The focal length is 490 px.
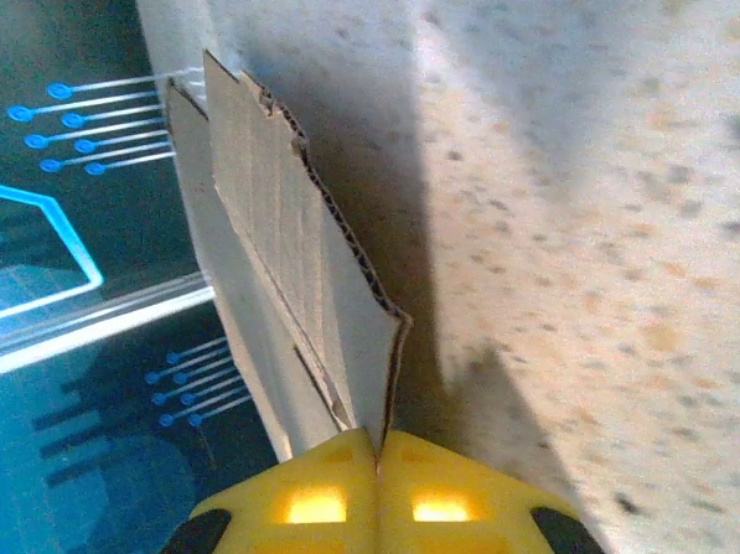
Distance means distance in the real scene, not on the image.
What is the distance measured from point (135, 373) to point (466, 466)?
0.804m

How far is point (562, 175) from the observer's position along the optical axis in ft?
0.220

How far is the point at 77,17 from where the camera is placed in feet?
1.316

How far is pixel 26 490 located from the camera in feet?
2.197

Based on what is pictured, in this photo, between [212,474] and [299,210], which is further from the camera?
[212,474]

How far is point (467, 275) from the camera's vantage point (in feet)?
0.316

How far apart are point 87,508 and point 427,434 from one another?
2.379ft

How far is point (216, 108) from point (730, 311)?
0.185m

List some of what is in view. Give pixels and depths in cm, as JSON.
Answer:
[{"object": "speckled tabletop", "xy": [619, 224], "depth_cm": 6.1}]

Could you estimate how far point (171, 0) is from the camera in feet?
0.893

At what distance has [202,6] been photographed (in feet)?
0.702

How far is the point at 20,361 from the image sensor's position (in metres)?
0.733

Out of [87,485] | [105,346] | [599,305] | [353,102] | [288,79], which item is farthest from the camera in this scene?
[105,346]

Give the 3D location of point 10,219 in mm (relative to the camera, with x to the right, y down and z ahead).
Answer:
(-410, -65, 550)

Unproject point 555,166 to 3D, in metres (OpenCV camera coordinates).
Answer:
(0.026, -0.015, 0.067)

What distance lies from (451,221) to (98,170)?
0.564m

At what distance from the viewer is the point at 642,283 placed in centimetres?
6.1

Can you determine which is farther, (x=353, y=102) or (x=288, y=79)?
(x=288, y=79)
